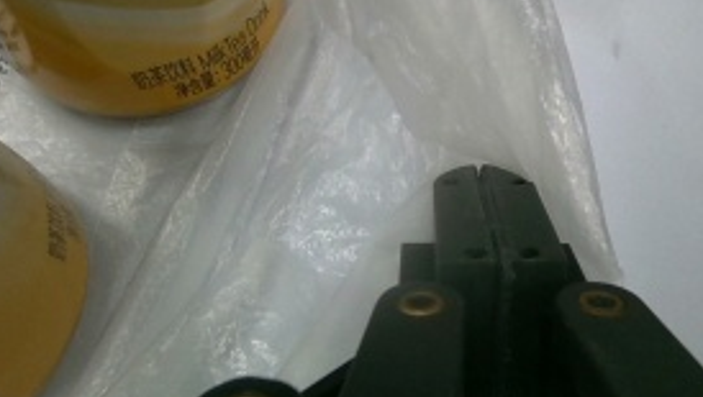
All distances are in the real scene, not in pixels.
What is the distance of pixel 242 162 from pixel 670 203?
0.10 metres

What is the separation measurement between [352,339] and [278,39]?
73 millimetres

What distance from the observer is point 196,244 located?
116 mm

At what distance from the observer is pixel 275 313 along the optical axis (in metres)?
0.11

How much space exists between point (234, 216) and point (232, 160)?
13 millimetres

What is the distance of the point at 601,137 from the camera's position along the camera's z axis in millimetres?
125

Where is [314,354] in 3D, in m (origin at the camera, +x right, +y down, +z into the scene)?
(-0.007, 0.029, 0.106)

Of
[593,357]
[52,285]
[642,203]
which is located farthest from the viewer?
[642,203]

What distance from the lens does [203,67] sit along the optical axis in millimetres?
118

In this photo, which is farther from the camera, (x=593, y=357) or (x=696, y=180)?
(x=696, y=180)

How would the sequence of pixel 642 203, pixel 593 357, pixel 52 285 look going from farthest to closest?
pixel 642 203, pixel 52 285, pixel 593 357

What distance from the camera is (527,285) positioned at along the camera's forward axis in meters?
0.07

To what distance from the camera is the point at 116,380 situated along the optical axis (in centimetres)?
10.6

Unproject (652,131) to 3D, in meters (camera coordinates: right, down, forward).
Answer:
(0.073, -0.016, 0.126)

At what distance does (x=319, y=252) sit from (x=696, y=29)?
11.7 cm

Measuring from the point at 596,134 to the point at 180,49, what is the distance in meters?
0.09

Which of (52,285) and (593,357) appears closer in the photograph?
(593,357)

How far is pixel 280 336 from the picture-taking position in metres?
0.11

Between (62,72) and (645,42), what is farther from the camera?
(645,42)

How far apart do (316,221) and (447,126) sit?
33mm

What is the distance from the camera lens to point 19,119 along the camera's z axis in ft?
0.42

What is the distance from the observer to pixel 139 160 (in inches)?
4.85

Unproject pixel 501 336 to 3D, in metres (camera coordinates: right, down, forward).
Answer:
(0.021, 0.019, 0.077)
